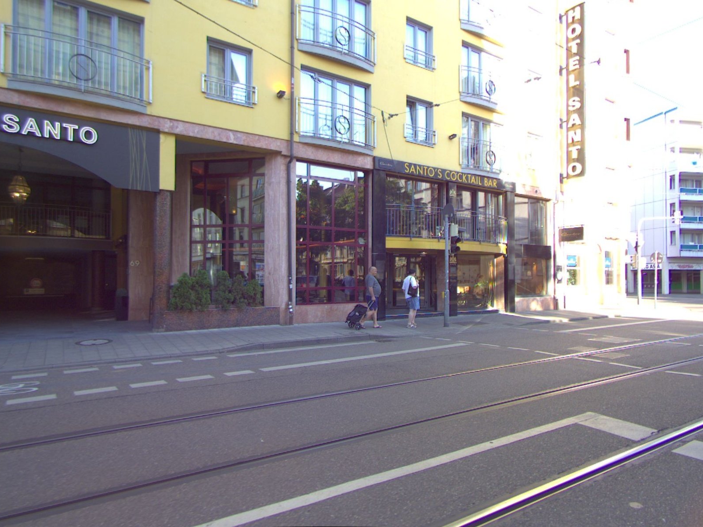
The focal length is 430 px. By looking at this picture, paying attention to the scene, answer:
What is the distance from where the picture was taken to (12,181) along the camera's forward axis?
39.6 feet

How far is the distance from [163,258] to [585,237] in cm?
2040

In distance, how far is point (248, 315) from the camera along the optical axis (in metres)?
12.1

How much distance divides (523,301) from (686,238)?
1488 inches

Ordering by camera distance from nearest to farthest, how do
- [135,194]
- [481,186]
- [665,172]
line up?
1. [135,194]
2. [481,186]
3. [665,172]

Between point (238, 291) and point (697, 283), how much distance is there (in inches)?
2113

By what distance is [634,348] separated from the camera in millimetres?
9257

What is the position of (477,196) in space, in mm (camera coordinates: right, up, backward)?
(5255, 2717, -18442)

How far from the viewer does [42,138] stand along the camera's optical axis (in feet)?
30.8

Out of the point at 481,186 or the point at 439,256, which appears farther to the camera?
the point at 481,186

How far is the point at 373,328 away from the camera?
11.8 m

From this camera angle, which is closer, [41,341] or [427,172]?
[41,341]

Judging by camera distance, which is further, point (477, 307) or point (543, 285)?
point (543, 285)

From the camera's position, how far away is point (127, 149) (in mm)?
10343

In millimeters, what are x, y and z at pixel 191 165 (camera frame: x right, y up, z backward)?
(-5793, 3422, -15391)

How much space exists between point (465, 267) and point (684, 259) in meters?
38.2

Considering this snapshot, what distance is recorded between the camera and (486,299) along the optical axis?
18.9 m

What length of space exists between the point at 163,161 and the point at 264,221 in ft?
10.5

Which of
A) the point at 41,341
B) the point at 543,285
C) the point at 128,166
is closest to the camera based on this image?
the point at 41,341

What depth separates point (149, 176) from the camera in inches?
419

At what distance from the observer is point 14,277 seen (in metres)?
25.3

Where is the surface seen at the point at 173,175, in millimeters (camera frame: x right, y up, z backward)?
(-5494, 2626, -13085)

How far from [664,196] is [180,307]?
51.9 metres
